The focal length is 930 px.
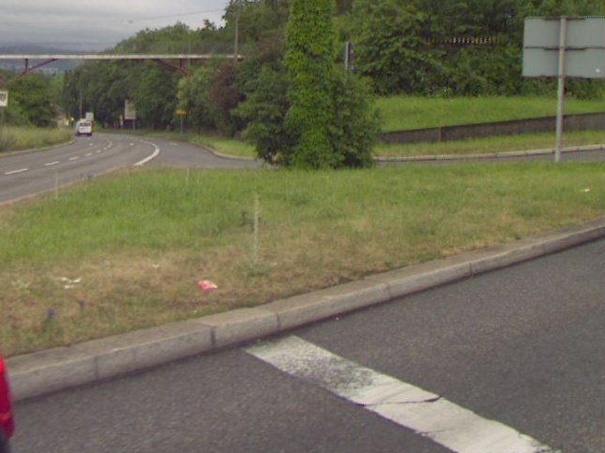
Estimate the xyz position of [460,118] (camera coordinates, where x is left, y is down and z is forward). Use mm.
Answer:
(-5932, -4076, 37443)

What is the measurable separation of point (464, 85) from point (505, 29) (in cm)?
342

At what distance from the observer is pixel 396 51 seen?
45.1 meters

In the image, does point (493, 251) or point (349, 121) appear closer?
point (493, 251)

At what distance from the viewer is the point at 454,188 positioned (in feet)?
49.6

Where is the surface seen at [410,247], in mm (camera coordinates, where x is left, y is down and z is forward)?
(-999, 177, 9399)

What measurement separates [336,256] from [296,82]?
15.4 meters

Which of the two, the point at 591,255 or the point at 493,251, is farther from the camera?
the point at 591,255

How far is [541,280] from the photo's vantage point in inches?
342

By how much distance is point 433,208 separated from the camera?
1246 cm

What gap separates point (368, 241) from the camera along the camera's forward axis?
9674 millimetres

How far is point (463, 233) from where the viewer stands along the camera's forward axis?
33.8 feet

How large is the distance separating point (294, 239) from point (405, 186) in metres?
5.96

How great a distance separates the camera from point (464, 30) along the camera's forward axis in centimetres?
4664

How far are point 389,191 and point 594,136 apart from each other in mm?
23233

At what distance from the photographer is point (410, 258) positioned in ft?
28.5

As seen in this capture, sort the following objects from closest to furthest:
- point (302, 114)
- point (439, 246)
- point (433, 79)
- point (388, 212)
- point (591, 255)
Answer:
point (439, 246) < point (591, 255) < point (388, 212) < point (302, 114) < point (433, 79)

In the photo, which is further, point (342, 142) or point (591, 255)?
point (342, 142)

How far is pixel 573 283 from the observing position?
8.65 meters

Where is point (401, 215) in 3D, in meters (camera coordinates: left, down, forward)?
(-1.16, -0.16, 11.82)

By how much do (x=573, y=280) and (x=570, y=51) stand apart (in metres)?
17.6

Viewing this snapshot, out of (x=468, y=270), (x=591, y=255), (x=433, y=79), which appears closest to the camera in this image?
(x=468, y=270)

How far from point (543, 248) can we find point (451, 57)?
36.6 metres
